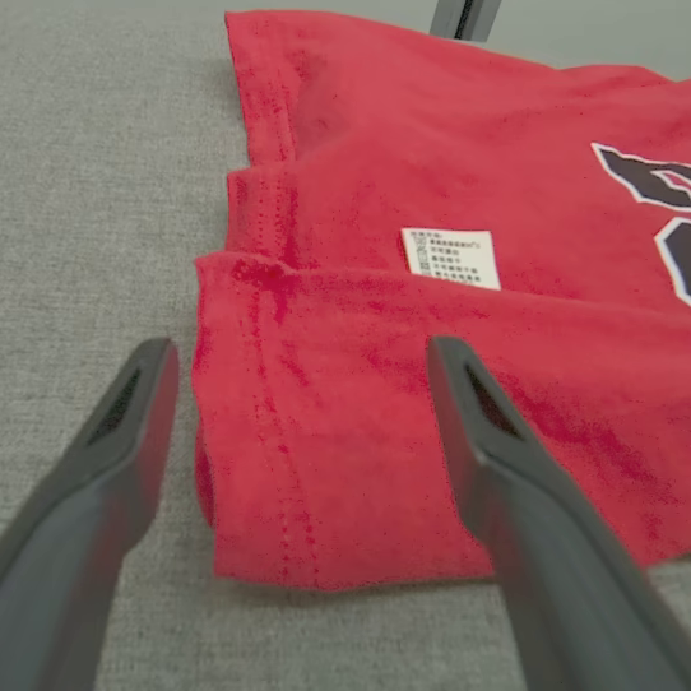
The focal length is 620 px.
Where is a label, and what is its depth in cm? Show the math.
Position in the image: (451, 255)
Endpoints: (407, 257), (494, 260)
Size in pixels = sqrt((494 - 407)^2 + (260 - 257)^2) = 87 px
Actual size ≈ 2.6 cm
Depth = focal length * actual size / size in pixels = 620 * 2.6 / 87 = 18.5 cm
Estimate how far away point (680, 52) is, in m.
0.709
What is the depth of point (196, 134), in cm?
22.9
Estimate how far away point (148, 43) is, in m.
0.290
